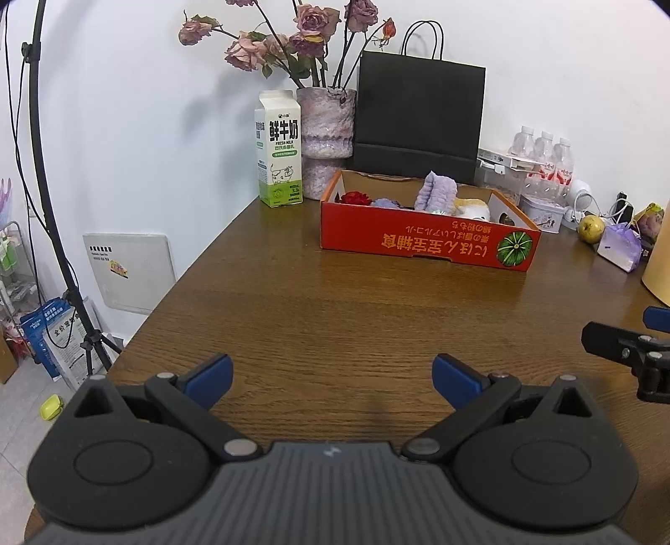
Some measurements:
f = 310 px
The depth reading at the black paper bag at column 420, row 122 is 55 cm.
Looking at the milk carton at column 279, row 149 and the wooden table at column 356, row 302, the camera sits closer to the wooden table.
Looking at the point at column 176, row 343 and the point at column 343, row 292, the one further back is the point at column 343, row 292.
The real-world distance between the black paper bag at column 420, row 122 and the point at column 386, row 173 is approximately 13 cm.
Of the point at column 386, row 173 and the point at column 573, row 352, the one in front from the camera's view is the point at column 573, row 352.
